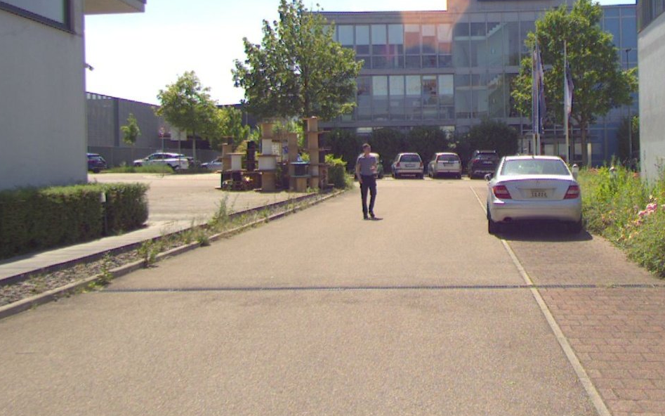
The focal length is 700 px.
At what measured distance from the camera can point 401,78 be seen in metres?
49.7

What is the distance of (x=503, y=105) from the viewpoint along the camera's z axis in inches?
1985

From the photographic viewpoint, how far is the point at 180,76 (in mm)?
48393

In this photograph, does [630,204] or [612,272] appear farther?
[630,204]

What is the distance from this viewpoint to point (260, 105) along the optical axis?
133 ft

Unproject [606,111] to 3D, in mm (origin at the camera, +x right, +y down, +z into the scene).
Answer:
(17199, -5785, 41963)

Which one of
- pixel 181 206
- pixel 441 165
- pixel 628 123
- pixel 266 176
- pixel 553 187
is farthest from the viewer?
pixel 628 123

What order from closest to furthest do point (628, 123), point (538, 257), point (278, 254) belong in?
point (538, 257) → point (278, 254) → point (628, 123)

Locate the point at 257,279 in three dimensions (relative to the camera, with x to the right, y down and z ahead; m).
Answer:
(-0.91, 0.83, 8.82)

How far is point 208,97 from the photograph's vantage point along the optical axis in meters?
49.9

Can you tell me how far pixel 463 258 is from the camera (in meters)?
9.76

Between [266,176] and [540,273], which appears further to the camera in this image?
[266,176]

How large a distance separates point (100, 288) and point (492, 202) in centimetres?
714

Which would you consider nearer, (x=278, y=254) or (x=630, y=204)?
(x=278, y=254)

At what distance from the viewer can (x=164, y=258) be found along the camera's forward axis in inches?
426

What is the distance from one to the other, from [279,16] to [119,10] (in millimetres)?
24482

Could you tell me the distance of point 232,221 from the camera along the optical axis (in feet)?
49.0

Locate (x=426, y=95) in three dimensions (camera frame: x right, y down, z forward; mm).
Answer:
(6836, -7767, 49546)

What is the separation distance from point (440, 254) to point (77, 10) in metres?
11.4

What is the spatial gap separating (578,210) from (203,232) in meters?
6.67

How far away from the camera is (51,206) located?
35.5 ft

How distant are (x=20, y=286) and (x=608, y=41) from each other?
38538mm

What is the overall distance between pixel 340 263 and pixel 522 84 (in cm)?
3567
